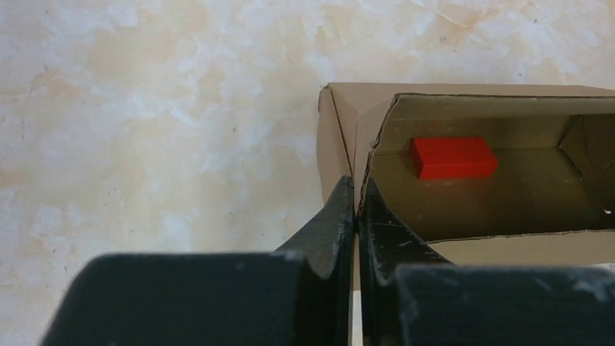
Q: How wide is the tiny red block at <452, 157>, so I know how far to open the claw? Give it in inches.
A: 1.0 in
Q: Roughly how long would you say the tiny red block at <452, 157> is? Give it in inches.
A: 2.1 in
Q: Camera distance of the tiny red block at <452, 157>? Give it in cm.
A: 23.7 cm
